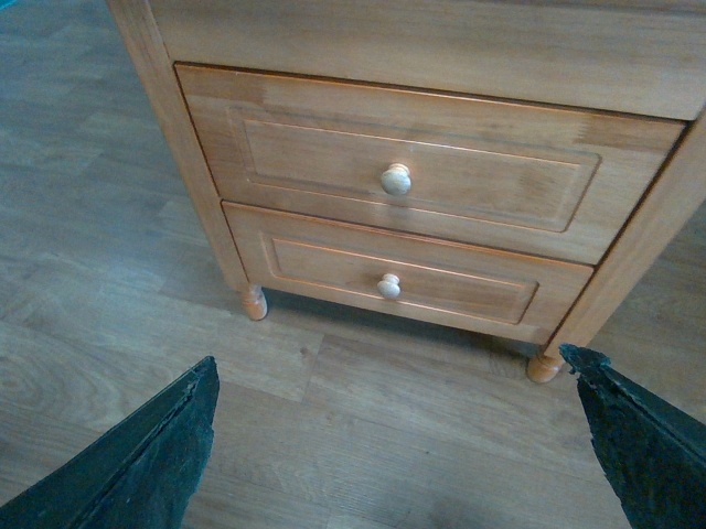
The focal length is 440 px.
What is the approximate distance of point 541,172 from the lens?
1.083 ft

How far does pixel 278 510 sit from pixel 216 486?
0.082m

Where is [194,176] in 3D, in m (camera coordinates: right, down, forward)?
(-0.160, -0.094, 0.440)

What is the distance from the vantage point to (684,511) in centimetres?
6.9

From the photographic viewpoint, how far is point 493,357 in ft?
2.048

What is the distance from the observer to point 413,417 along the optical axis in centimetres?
57.4

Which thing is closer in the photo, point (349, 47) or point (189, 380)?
point (189, 380)

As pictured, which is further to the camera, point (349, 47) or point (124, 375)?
point (124, 375)

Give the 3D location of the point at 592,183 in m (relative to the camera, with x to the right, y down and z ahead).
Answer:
(0.179, -0.065, 0.327)

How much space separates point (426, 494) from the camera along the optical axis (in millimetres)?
516

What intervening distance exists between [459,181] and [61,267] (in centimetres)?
73.0

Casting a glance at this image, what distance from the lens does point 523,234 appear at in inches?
15.08

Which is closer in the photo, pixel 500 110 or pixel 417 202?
pixel 500 110

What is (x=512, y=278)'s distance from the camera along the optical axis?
1.422 ft

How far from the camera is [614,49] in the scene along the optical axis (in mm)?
255

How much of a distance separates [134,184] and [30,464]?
55.6 cm

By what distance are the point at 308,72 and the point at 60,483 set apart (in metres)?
0.310
